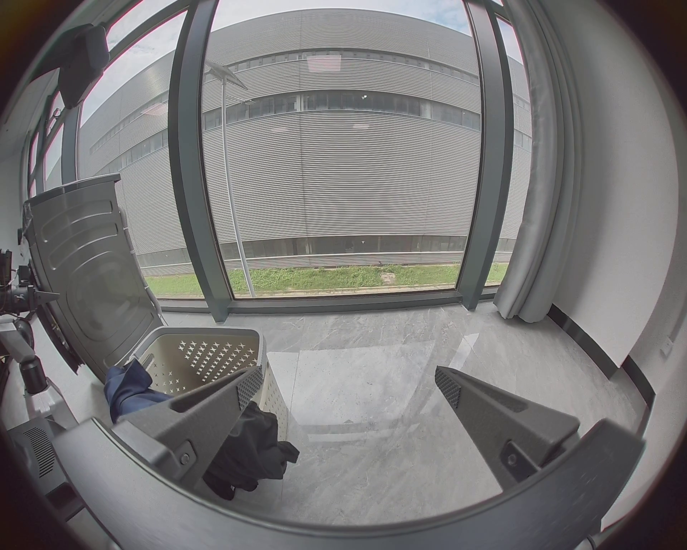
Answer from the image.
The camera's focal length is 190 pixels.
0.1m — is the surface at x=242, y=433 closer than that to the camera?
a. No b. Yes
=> a
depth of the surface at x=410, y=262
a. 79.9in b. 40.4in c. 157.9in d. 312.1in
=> b
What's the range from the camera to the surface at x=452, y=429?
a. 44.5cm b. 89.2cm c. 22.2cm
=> a
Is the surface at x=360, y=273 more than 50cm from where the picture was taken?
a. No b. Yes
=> b
